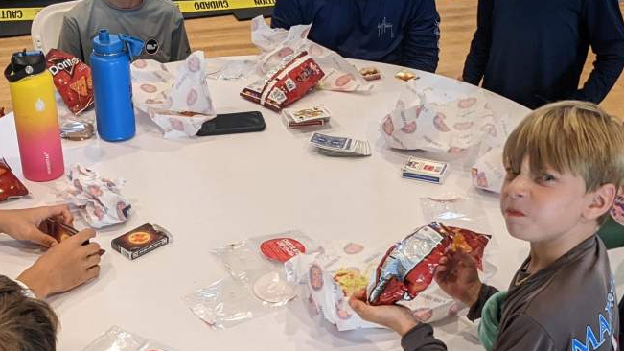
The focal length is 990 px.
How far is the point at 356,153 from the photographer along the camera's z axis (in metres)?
2.47

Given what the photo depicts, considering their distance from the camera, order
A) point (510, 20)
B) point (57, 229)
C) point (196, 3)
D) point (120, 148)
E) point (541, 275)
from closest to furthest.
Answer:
point (541, 275) → point (57, 229) → point (120, 148) → point (510, 20) → point (196, 3)

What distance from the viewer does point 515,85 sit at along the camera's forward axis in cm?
318

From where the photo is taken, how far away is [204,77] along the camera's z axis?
258cm

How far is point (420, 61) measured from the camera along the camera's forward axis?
134 inches

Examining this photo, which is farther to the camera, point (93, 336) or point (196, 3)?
point (196, 3)

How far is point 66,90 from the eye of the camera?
2652 millimetres

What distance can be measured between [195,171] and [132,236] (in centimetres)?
34

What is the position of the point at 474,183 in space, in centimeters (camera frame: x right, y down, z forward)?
(38, 2, 233)

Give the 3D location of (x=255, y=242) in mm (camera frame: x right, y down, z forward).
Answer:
(-121, 143, 2114)

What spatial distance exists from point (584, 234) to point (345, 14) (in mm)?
1774

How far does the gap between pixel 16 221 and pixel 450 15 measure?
3.86 metres

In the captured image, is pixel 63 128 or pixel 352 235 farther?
pixel 63 128

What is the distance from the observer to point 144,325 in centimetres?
187

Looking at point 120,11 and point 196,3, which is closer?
point 120,11

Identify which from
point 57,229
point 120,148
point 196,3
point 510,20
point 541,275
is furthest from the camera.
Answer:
point 196,3

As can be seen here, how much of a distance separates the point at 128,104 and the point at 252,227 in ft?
1.78

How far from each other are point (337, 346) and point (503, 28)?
5.34 ft

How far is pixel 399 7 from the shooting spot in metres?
3.31

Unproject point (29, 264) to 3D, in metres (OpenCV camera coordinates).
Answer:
(-0.59, 0.19, 2.05)

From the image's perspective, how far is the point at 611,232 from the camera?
6.62ft

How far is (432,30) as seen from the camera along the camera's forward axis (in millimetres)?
3355

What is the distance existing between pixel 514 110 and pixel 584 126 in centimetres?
103
